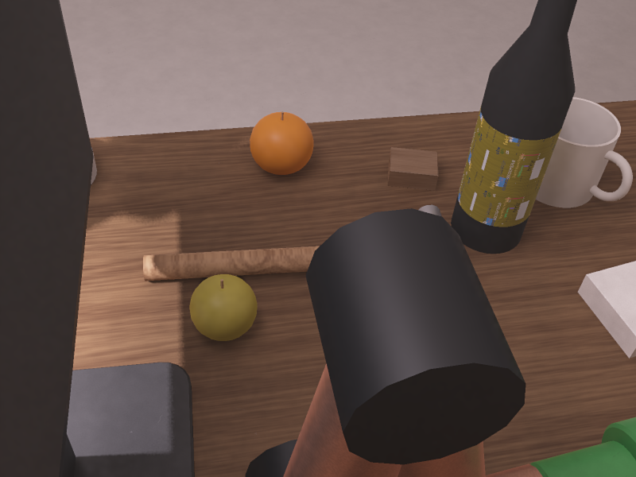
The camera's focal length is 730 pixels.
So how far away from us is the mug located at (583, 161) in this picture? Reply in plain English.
It's about 30.0 inches away.
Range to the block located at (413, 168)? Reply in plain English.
The camera is 31.8 inches from the block located at (413, 168).
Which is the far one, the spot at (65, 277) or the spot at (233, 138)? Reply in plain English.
The farther one is the spot at (233, 138).
